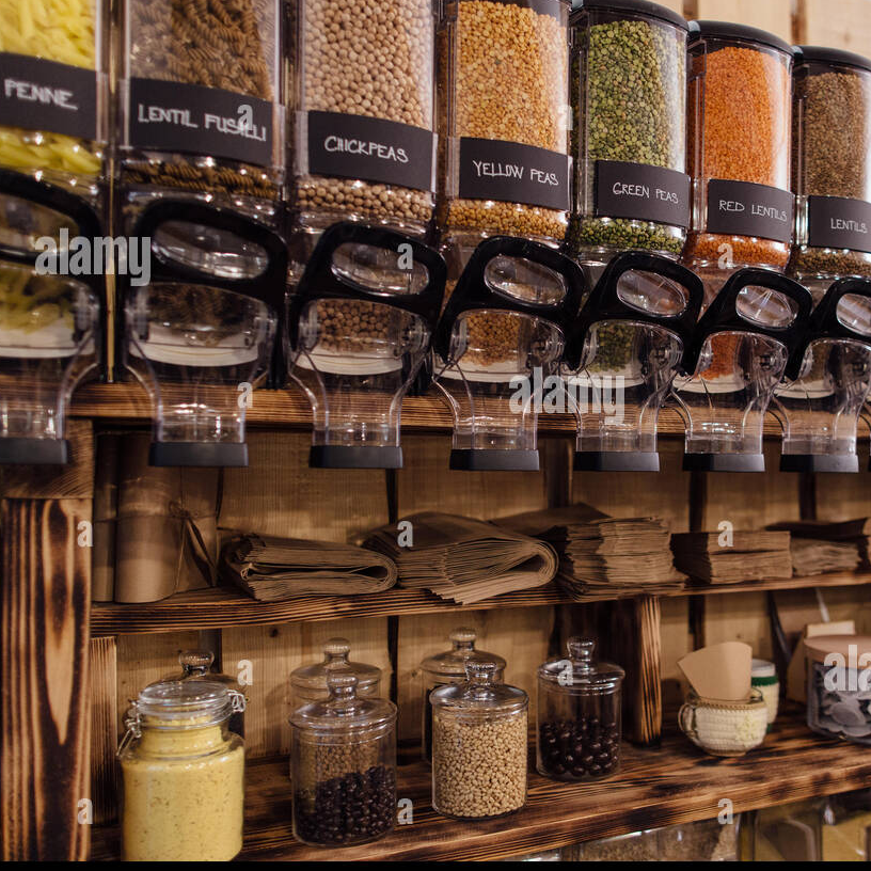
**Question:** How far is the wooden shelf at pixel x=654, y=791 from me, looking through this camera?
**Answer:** 1408mm

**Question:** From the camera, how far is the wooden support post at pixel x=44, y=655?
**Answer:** 1060mm

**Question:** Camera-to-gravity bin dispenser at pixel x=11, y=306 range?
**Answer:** 966mm

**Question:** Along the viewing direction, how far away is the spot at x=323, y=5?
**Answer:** 1086mm

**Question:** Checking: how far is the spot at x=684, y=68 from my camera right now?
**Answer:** 1288mm

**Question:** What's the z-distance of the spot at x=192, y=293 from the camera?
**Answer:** 1029mm

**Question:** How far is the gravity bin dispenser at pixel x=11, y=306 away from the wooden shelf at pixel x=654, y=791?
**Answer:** 928mm

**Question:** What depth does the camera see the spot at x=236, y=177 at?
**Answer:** 1036mm

